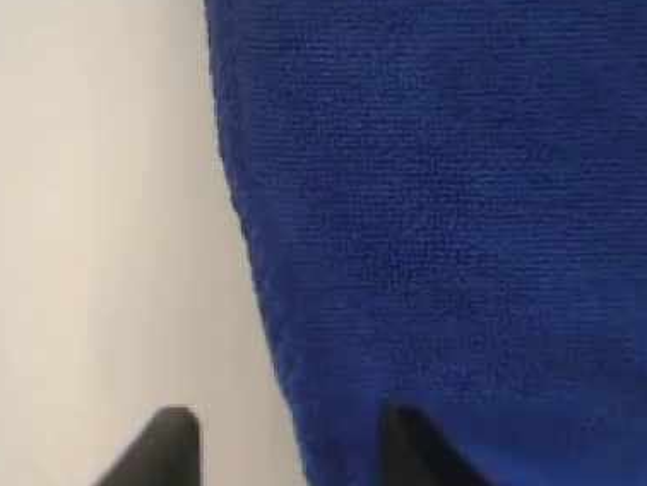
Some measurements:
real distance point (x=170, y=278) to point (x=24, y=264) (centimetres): 2.7
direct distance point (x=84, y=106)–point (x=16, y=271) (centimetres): 3.2
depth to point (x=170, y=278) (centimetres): 15.2
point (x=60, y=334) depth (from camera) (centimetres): 15.2
